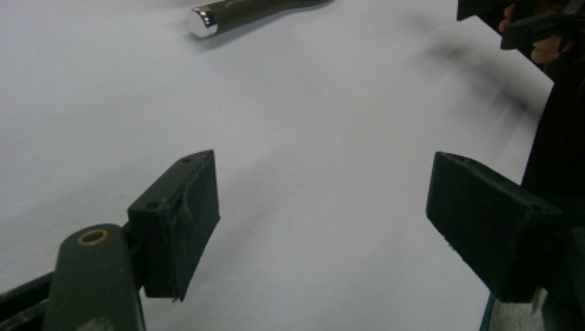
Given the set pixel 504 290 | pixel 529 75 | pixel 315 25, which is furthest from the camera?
pixel 529 75

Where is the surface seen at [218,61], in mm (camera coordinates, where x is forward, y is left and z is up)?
(207, 51, 73)

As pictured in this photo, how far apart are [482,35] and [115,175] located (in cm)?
51.7

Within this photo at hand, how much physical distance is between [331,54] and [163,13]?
0.139 m

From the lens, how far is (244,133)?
186 mm

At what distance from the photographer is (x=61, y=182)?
13.2cm

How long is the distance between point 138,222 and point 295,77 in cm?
18.8

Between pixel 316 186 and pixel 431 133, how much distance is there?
0.465 ft

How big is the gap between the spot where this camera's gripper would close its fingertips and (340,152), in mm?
102

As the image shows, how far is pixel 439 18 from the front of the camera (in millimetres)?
412

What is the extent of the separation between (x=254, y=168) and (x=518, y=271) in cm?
13.2

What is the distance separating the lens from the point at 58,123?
0.473 ft

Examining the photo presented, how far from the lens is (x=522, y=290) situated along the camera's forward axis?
71 millimetres

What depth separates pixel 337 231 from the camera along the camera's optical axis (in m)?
0.176

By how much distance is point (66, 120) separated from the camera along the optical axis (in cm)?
14.6

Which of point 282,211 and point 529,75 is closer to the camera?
point 282,211

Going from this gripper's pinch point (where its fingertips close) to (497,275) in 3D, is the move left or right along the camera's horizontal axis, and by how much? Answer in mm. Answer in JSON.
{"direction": "right", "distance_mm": 41}

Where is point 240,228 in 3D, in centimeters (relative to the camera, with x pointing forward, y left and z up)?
(15.4, 2.7, -3.2)

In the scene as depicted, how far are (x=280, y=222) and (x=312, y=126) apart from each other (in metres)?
0.078

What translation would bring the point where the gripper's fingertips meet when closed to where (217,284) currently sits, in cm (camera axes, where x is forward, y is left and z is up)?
(2.5, 4.4, -5.3)

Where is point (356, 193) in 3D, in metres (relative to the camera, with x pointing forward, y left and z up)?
(0.197, -0.042, -0.018)

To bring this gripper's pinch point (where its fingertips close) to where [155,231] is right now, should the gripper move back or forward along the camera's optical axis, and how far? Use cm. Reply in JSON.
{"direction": "back", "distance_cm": 4.5}

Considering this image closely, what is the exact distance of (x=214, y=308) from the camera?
0.131 m

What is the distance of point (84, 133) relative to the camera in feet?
0.482

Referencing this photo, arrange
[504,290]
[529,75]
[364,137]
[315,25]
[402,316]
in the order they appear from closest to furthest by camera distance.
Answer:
[504,290] → [402,316] → [364,137] → [315,25] → [529,75]

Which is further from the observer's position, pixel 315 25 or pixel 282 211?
pixel 315 25

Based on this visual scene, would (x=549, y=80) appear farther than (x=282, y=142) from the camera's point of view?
Yes
